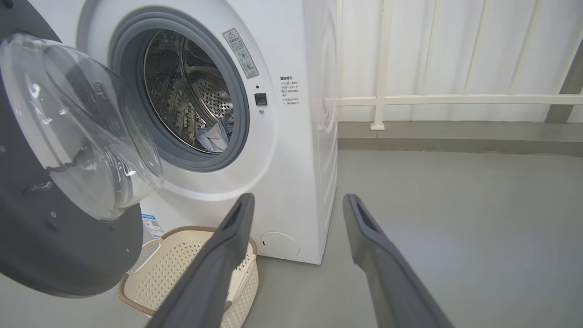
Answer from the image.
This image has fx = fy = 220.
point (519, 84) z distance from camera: 36.7 inches
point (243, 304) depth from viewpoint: 17.4 inches
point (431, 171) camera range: 36.4 inches
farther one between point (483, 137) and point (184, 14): Point (483, 137)
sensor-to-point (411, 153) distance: 42.3 inches
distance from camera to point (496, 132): 39.6 inches
